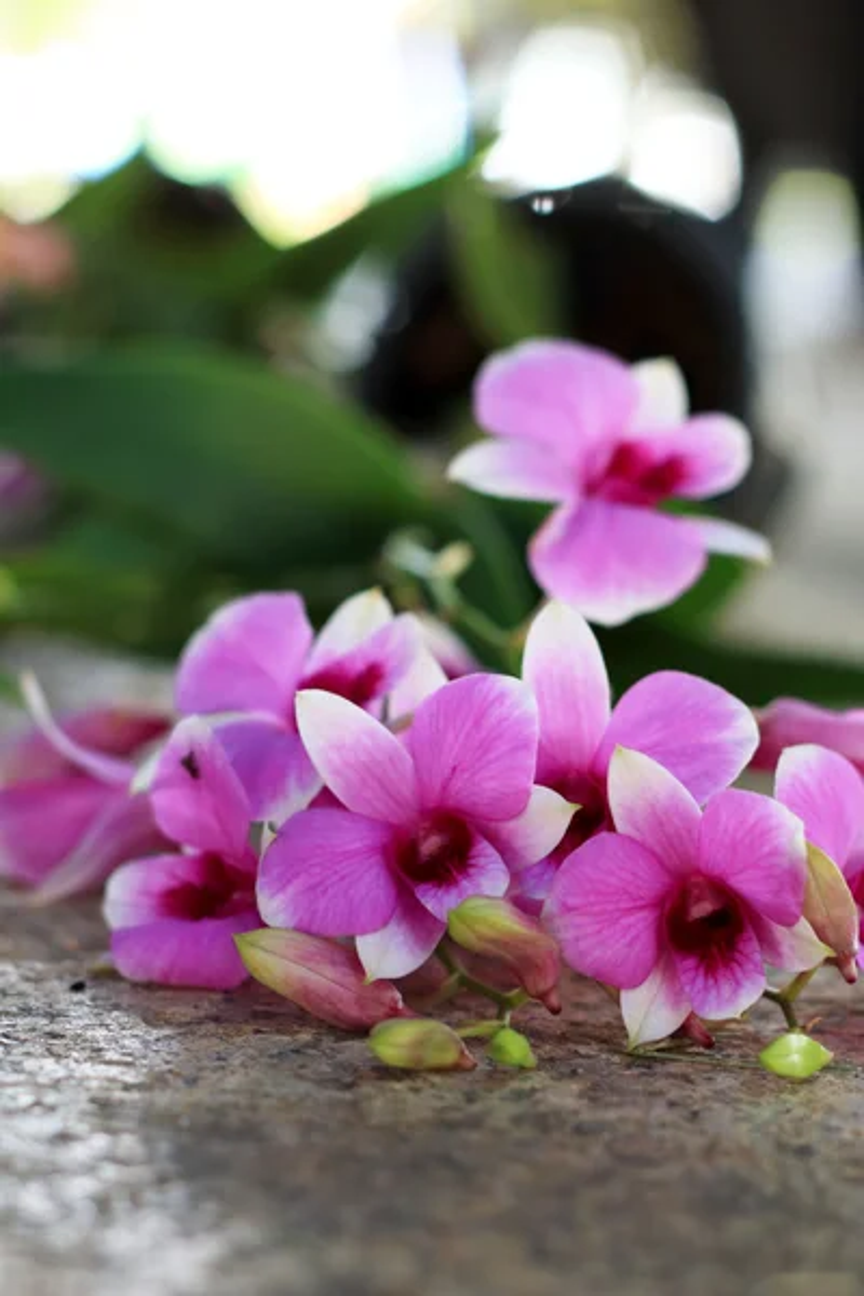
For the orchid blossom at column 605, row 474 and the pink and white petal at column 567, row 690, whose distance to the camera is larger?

the orchid blossom

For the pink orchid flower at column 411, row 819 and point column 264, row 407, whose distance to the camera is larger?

point column 264, row 407

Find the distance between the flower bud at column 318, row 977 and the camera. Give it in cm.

about 42.0 cm

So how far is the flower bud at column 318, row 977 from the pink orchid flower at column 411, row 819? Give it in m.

about 0.031 m

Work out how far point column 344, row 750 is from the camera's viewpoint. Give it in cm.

about 42.0 cm

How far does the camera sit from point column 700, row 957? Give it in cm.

about 41.4 cm

